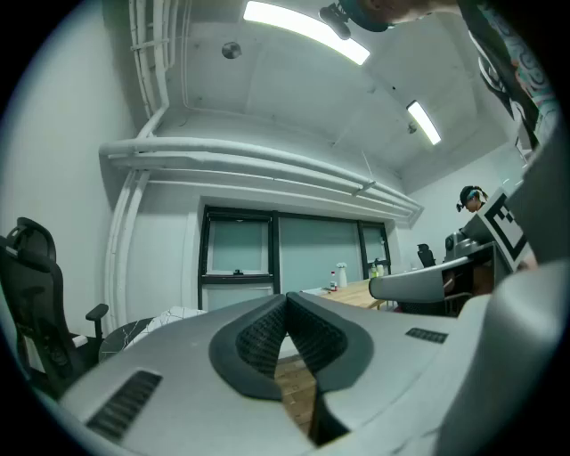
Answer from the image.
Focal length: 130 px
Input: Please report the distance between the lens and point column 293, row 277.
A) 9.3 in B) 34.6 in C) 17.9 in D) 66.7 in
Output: D) 66.7 in
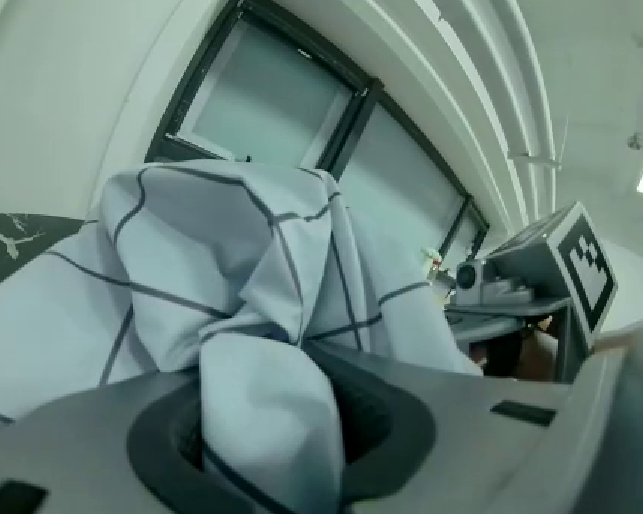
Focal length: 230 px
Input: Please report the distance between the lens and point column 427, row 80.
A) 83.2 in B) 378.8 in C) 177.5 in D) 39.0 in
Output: D) 39.0 in
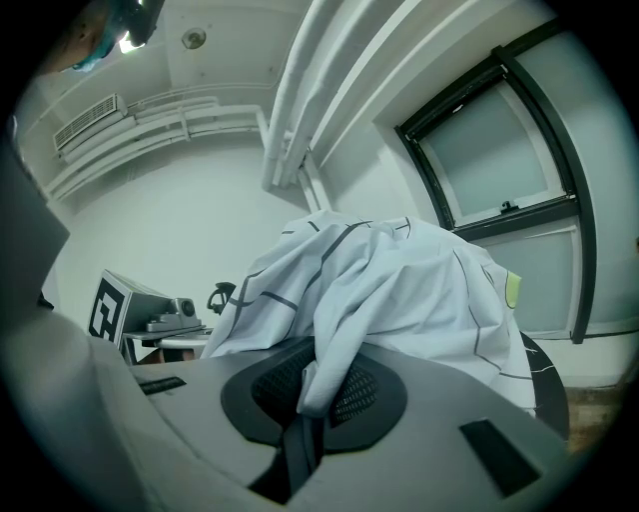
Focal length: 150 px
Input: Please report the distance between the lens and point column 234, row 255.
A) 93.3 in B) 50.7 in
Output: B) 50.7 in
